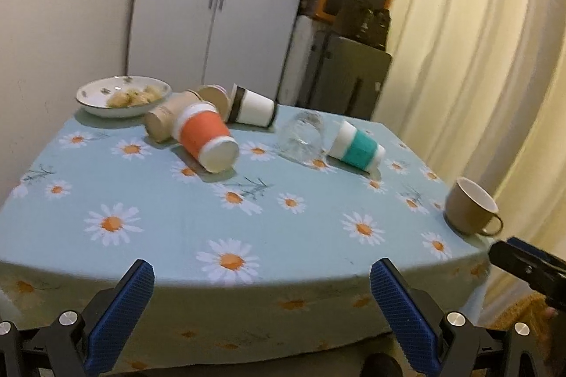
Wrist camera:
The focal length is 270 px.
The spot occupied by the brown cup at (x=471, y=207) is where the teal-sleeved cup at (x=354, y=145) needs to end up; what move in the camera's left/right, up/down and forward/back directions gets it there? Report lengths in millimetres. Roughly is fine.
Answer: right 184, down 103, back 95
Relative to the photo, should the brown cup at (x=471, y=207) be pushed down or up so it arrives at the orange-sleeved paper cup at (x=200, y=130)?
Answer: up
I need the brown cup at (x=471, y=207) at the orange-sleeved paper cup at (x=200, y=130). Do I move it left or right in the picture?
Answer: left
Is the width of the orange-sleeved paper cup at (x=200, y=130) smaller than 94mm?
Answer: yes
